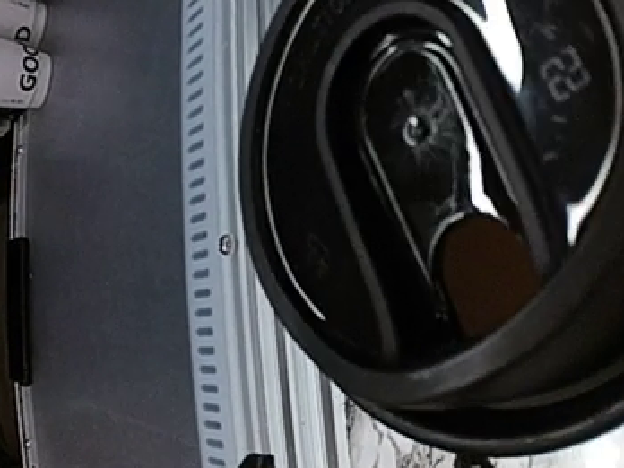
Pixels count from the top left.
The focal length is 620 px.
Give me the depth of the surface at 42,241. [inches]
Depth: 23.2 in.
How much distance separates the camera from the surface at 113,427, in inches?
It's 17.4 in away.
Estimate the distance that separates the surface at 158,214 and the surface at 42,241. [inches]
Close to 10.4 in.
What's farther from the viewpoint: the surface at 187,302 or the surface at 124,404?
The surface at 124,404 is the farther one.
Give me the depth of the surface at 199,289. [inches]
About 13.8 in.
